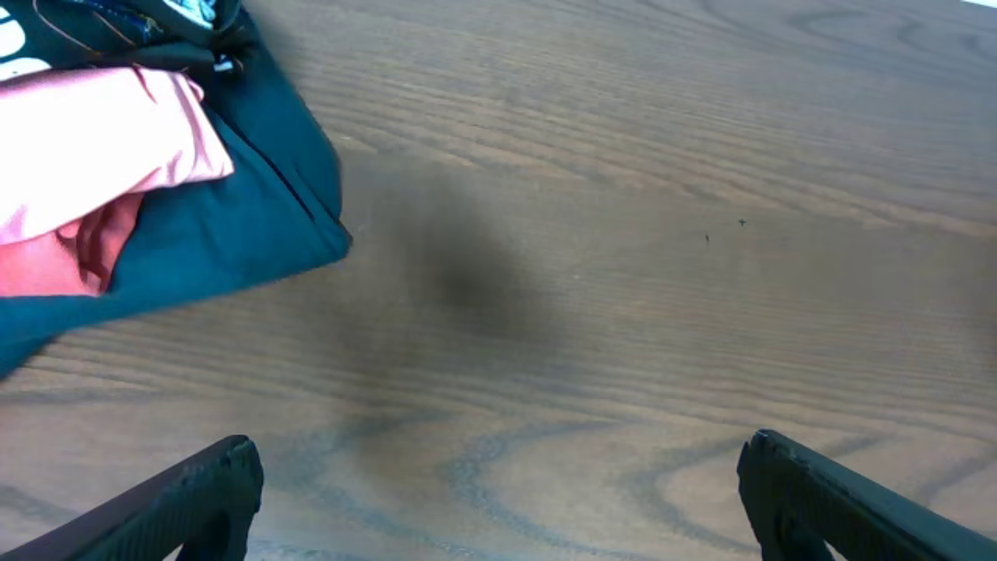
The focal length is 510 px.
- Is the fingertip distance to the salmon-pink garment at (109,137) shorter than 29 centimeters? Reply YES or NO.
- YES
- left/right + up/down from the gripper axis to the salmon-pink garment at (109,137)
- 17.1 centimeters to the left, 3.2 centimeters up
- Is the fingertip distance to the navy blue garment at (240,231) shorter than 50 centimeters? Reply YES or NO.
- YES
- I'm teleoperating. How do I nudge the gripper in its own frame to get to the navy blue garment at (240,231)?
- 14.3 centimeters to the left, 2.5 centimeters down, 18.9 centimeters forward
